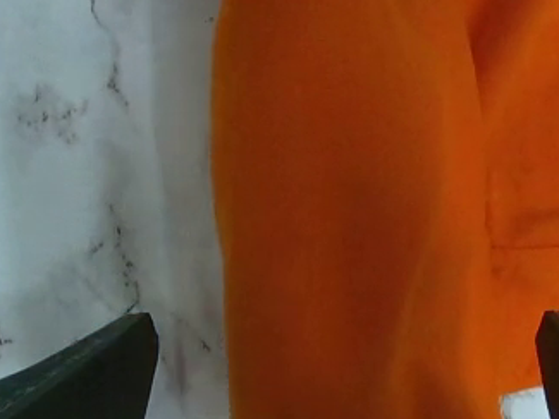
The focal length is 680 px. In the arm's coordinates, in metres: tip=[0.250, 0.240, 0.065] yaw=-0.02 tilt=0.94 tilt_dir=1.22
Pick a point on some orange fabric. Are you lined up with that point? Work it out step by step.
Orange fabric: at (501, 109)
Where the gripper would land if it went straight down: (343, 329)
Gap right in the image: about 0.065 m
Gap up in the image: about 0.058 m
Image right, in the arm's axes = (cos(yaw), sin(yaw)) = (cos(-0.02), sin(-0.02)) = (1.000, -0.020)
Image up, in the arm's axes = (-sin(yaw), cos(yaw)) = (0.020, 1.000)
Move = gap right * image right + gap up * image up = 0.065 * (1.000, -0.020) + 0.058 * (0.020, 1.000) = (0.066, 0.057) m
Goal = tip + move = (0.250, 0.240) + (0.066, 0.057) = (0.316, 0.297) m
Length of the move = sqrt(0.066^2 + 0.057^2) = 0.087 m
Lined up (within 0.02 m)? 0.087 >= 0.02, so no
